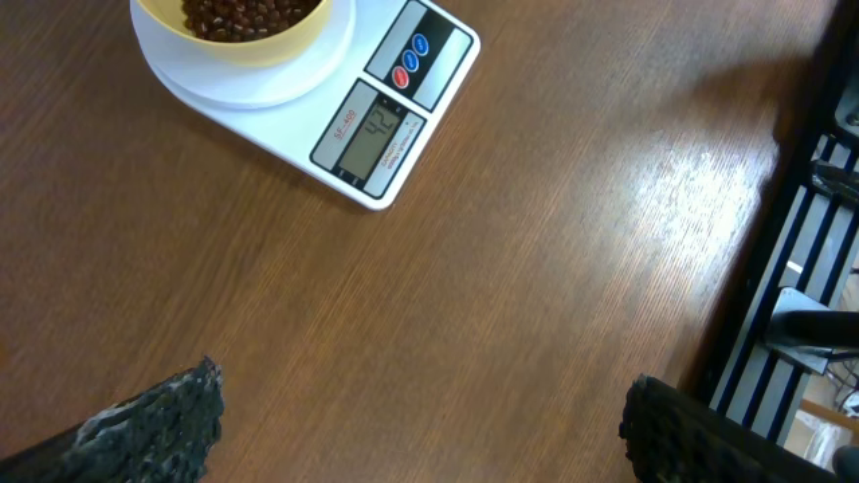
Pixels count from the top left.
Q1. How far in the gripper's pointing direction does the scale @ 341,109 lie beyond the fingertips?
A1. 9.3 inches

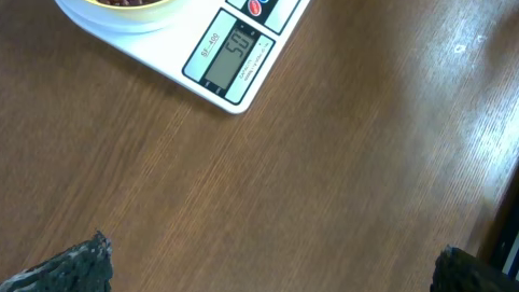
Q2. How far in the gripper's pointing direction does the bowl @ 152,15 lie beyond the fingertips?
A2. 8.0 inches

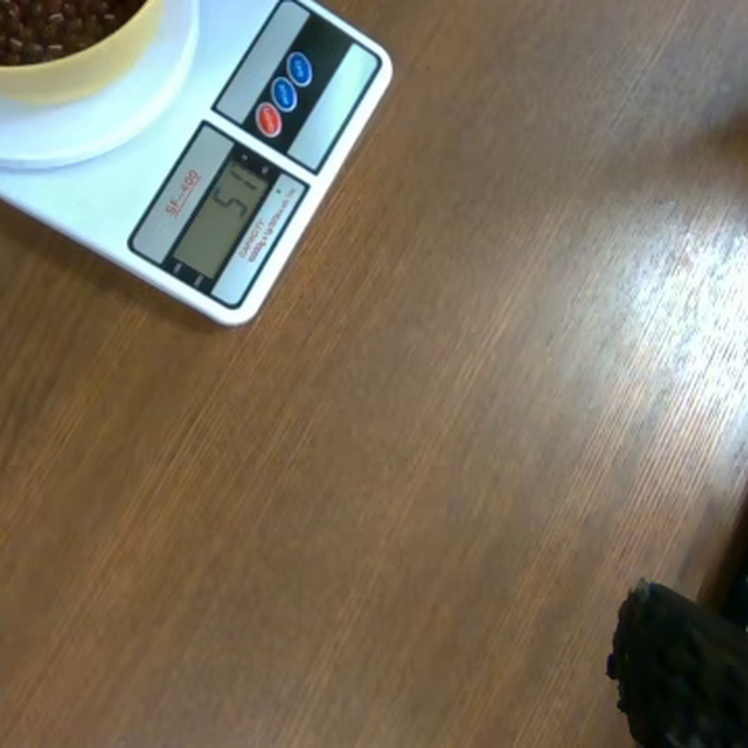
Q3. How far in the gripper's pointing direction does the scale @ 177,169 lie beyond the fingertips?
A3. 9.3 inches

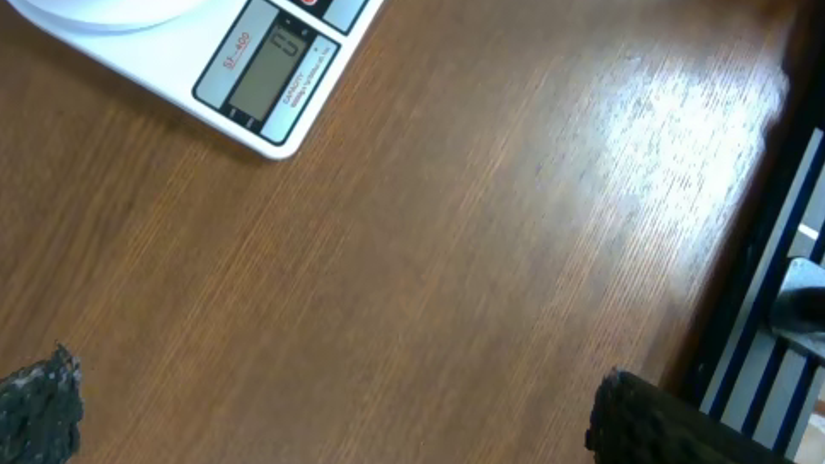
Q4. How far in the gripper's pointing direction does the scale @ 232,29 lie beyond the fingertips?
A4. 9.2 inches

